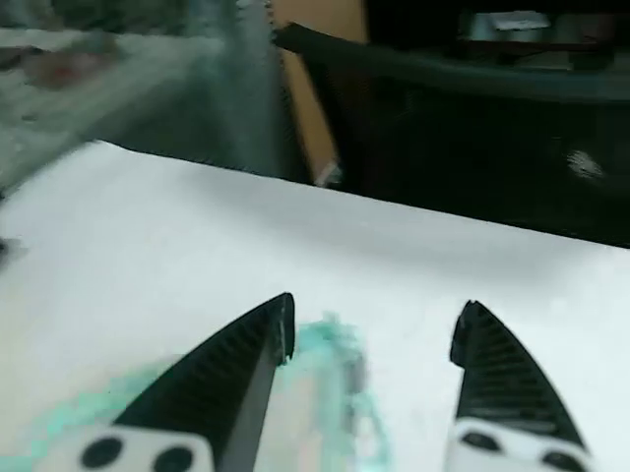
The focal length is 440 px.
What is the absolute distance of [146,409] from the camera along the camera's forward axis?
0.085 m

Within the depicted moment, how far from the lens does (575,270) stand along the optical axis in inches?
17.13

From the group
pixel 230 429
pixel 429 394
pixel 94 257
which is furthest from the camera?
pixel 94 257

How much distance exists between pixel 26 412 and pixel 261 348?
15.45 inches

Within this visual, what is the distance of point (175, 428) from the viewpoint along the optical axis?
0.267 feet

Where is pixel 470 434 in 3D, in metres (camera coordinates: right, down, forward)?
(0.025, 0.035, 0.078)

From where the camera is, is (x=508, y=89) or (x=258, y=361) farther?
(x=508, y=89)

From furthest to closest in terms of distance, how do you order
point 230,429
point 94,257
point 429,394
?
point 94,257 > point 429,394 > point 230,429

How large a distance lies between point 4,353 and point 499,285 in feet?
1.606

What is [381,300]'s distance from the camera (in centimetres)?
43.3

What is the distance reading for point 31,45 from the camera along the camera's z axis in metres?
0.683

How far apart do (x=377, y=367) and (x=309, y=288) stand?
0.110 metres

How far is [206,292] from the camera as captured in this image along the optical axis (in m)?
0.464

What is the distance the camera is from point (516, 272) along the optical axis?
0.440 metres

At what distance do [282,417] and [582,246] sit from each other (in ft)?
1.119

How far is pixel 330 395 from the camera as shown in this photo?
0.368 metres

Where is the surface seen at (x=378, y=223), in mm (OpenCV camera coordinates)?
(62, -15, 510)

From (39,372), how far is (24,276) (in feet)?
0.497

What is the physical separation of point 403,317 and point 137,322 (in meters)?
0.263

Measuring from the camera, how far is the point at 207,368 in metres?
0.100

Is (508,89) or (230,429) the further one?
(508,89)

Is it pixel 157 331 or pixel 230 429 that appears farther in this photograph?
pixel 157 331

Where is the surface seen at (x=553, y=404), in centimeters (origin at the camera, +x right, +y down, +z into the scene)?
(4.5, 3.3, 8.7)
